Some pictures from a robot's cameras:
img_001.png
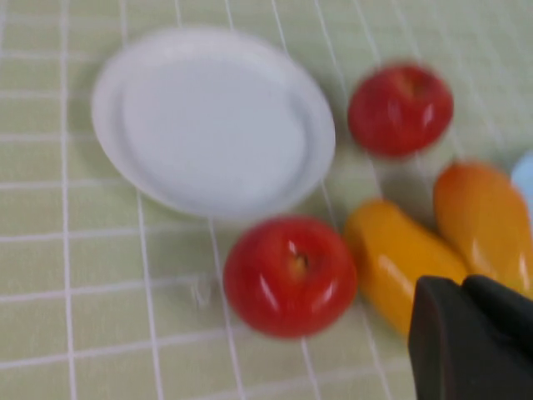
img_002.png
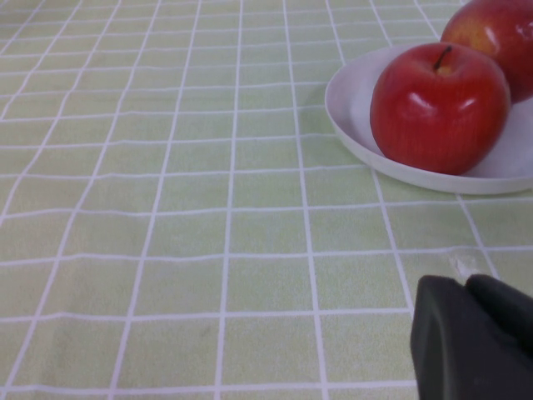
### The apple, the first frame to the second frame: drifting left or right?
Right.

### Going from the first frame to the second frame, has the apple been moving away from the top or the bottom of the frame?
The bottom.

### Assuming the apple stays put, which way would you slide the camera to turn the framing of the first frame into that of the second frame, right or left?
Left.

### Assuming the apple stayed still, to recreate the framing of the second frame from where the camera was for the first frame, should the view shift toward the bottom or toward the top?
Toward the bottom.

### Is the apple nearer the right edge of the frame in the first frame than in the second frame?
No.

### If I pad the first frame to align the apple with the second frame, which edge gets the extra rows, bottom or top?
Bottom.

